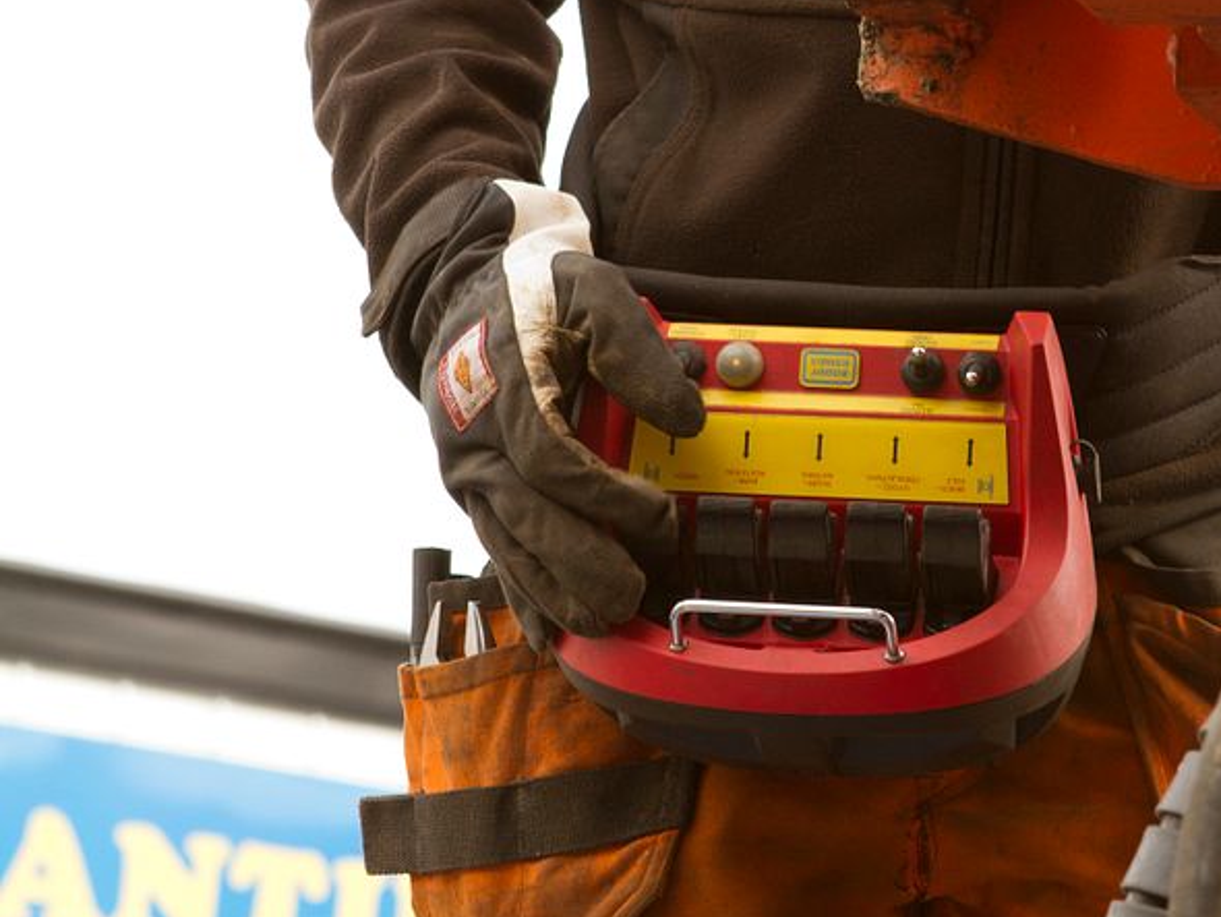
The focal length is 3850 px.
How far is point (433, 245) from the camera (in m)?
2.000
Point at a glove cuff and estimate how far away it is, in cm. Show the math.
Position in the image: (464, 253)
Opposite edges: (365, 332), (566, 193)
Apparent size = √((566 - 365)² + (332 - 193)²) = 244 px
Actual size ≈ 12.6 cm
Depth = focal length · actual size / apparent size = 3850 · 12.6 / 244 = 198.8 cm
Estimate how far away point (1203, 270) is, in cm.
202.8
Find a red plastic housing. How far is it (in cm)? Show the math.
Position in the image: (843, 665)
Opposite edges: (644, 735), (1075, 437)
Apparent size = √((1075 - 644)² + (735 - 437)²) = 524 px
Actual size ≈ 25.1 cm
Depth = focal length · actual size / apparent size = 3850 · 25.1 / 524 = 184.4 cm
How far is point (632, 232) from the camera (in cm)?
205.7
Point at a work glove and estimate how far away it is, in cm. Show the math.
Position in the image: (524, 400)
Opposite edges: (499, 181), (590, 632)
Apparent size = √((590 - 499)² + (632 - 181)²) = 460 px
Actual size ≈ 22.1 cm
Depth = focal length · actual size / apparent size = 3850 · 22.1 / 460 = 185.0 cm
